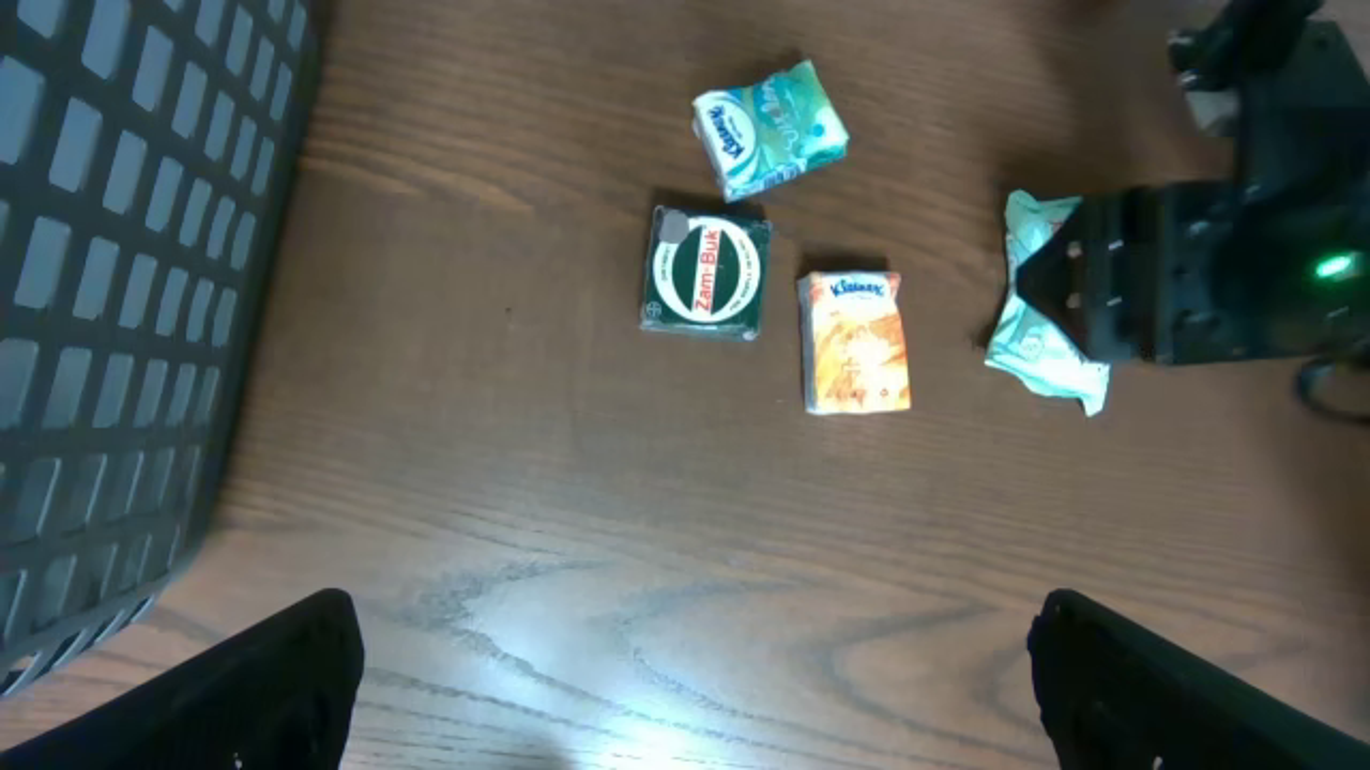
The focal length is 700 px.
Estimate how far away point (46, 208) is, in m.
0.197
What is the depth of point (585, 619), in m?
0.367
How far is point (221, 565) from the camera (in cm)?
35.2
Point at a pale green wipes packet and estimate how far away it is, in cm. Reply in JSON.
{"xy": [767, 125], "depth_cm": 35.7}
